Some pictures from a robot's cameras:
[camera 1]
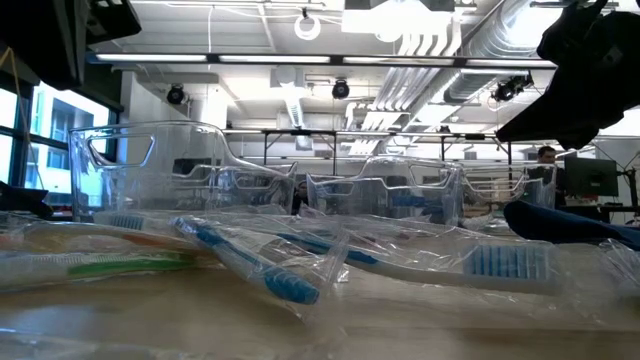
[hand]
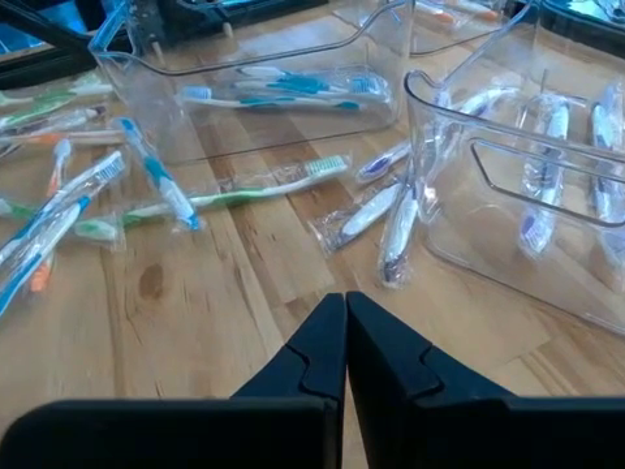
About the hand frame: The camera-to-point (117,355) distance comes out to 237 mm.
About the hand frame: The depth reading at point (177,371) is 223 mm.
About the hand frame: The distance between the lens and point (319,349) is 72 mm.
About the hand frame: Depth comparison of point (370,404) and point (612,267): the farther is point (612,267).
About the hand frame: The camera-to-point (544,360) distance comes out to 201 mm.
